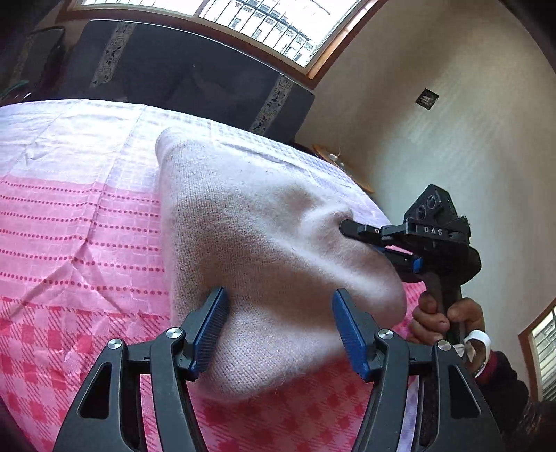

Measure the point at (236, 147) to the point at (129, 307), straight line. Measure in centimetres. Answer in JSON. {"value_cm": 35.0}
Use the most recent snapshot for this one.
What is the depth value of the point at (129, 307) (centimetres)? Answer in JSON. {"value_cm": 10.7}
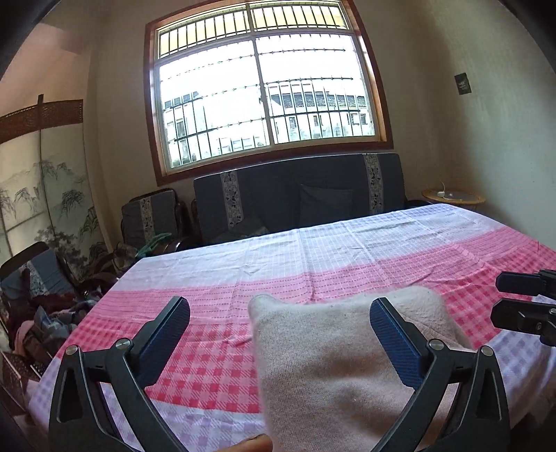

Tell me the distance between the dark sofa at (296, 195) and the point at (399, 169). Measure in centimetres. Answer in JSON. {"value_cm": 85.1}
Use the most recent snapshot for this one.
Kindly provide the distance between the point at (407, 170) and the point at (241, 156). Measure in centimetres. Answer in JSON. {"value_cm": 145.9}
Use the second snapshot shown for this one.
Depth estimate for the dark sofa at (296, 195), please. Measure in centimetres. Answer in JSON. {"value_cm": 146.1}
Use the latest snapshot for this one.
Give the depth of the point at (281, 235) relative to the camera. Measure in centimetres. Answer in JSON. {"value_cm": 68.9}
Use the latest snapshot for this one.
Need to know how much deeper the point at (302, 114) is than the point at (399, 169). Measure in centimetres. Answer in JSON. {"value_cm": 26.7}
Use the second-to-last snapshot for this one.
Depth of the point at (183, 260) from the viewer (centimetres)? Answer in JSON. {"value_cm": 10.8}
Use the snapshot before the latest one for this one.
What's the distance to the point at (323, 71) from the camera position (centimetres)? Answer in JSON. {"value_cm": 121.6}
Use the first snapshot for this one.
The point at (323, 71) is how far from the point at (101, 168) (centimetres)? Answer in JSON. {"value_cm": 164.7}
